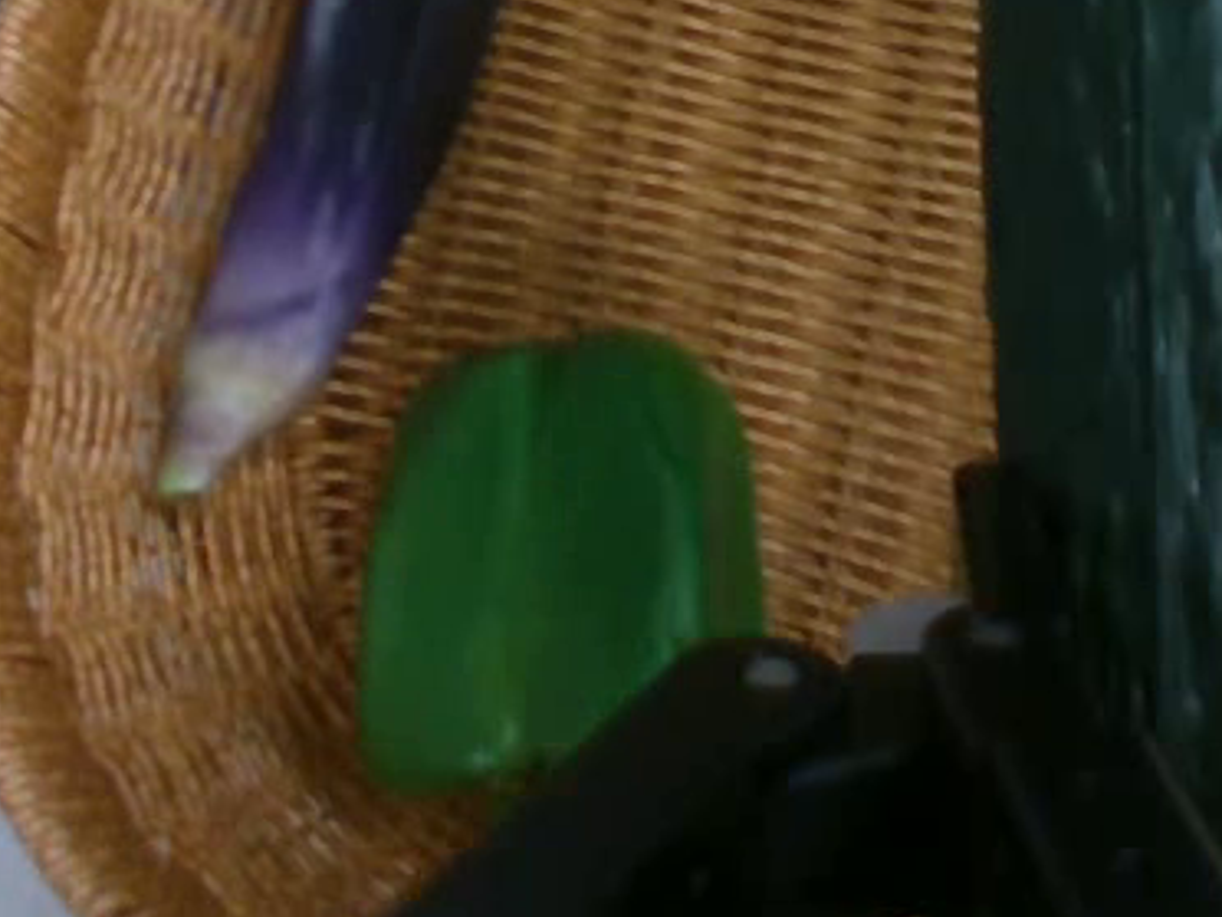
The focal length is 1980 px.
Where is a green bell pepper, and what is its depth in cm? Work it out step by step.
Pixel: (553, 557)
Opposite edges: (362, 576), (758, 541)
Apparent size = √((758 − 362)² + (576 − 541)²) = 398 px
Actual size ≈ 7.1 cm
Distance = focal length × actual size / apparent size = 1980 × 7.1 / 398 = 35.3 cm
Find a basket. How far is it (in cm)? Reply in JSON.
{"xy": [806, 18], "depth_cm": 41.8}
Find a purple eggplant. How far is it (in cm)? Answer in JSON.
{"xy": [362, 54], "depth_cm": 39.4}
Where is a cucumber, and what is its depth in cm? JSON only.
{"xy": [1167, 54], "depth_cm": 15.0}
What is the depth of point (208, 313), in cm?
38.5
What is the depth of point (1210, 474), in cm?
15.2
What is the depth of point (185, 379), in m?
0.383
